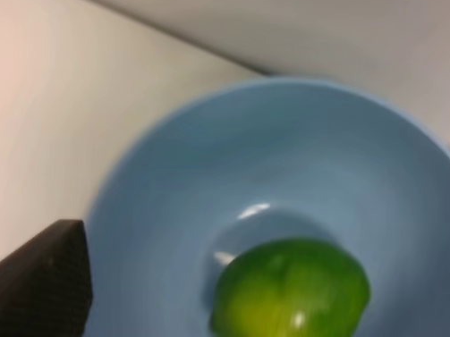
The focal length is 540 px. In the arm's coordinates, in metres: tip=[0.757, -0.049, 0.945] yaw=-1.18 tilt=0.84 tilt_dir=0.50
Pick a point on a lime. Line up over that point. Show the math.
Lime: at (290, 288)
Where the gripper would land: (316, 323)
Gap right in the image ≈ -0.011 m
Gap up in the image ≈ 0.015 m
Image right, in the arm's axes = (cos(yaw), sin(yaw)) = (cos(-1.18), sin(-1.18)) = (0.381, -0.925)
Image up, in the arm's axes = (-sin(yaw), cos(yaw)) = (0.925, 0.381)
Move = gap right × image right + gap up × image up = -0.011 × (0.381, -0.925) + 0.015 × (0.925, 0.381) = (0.010, 0.016) m
New position = tip + move = (0.757, -0.049) + (0.010, 0.016) = (0.767, -0.033) m
Distance to move = √(0.010² + 0.016²) = 0.019 m
Lined up to begin with (within 0.02 m)? 0.019 < 0.02, so yes
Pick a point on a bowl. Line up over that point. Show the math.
Bowl: at (163, 176)
Where the gripper would land: (316, 323)
Gap right in the image ≈ -0.081 m
Gap up in the image ≈ 0.079 m
Image right, in the arm's axes = (cos(yaw), sin(yaw)) = (cos(-1.18), sin(-1.18)) = (0.381, -0.925)
Image up, in the arm's axes = (-sin(yaw), cos(yaw)) = (0.925, 0.381)
Move = gap right × image right + gap up × image up = -0.081 × (0.381, -0.925) + 0.079 × (0.925, 0.381) = (0.042, 0.105) m
New position = tip + move = (0.757, -0.049) + (0.042, 0.105) = (0.799, 0.056) m
Distance to move = √(0.042² + 0.105²) = 0.113 m
Lined up to begin with (within 0.02 m)? 0.113 ≥ 0.02, so no
